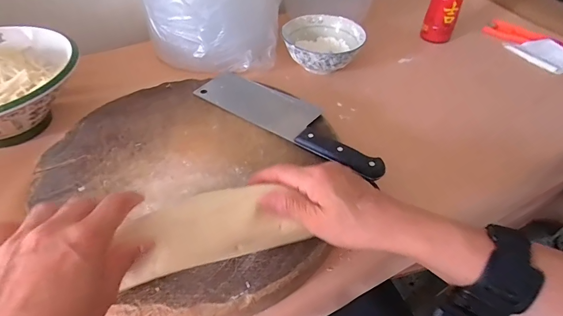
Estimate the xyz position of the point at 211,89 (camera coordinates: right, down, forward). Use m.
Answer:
(-0.104, -0.102, 0.512)

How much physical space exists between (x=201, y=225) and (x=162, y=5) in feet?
1.392

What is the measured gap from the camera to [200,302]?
297mm

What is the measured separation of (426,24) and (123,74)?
62.4 centimetres

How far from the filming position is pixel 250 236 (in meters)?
0.296

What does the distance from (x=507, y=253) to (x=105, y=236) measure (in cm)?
27.7

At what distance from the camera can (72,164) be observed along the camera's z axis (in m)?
0.402

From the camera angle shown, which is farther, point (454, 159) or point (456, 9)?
point (454, 159)

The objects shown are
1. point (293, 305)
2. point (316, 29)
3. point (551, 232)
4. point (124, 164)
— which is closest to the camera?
point (293, 305)

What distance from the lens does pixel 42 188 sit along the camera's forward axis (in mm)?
376

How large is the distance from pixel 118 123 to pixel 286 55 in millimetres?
317

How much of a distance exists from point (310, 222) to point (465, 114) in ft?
2.427

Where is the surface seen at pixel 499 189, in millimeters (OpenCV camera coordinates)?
(561, 80, 883)

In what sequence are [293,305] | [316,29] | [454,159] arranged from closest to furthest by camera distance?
[293,305], [316,29], [454,159]

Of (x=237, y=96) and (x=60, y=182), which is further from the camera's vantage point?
(x=237, y=96)

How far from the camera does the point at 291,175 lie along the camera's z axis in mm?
296

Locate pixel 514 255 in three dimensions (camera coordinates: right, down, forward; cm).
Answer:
(16.6, 7.0, 24.5)

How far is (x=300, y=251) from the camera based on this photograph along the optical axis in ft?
1.090

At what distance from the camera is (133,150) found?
424 mm

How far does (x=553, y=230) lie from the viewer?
1181 mm

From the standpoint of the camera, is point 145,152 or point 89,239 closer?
point 89,239

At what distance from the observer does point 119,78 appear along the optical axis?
629mm

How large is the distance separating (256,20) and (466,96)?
1.727 ft
